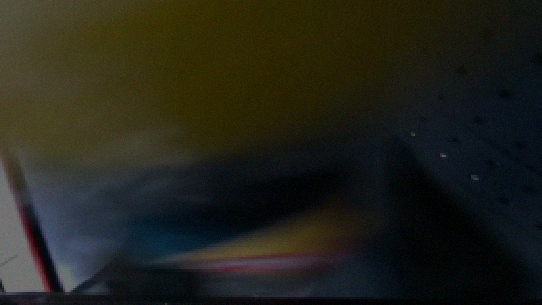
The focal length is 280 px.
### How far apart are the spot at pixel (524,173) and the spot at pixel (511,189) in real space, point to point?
Approx. 1.5 cm

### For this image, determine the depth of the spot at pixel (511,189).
Approx. 18.2 cm

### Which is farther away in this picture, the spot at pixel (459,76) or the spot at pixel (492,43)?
The spot at pixel (459,76)

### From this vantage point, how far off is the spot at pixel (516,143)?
Approx. 16.6 cm

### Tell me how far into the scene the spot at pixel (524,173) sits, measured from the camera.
Approx. 17.2 cm

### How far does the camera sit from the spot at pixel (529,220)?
Approx. 18.6 cm

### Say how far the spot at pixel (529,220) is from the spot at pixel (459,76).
Approx. 10.9 cm

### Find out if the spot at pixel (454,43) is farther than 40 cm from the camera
No

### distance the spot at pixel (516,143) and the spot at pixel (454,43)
Approx. 7.1 cm

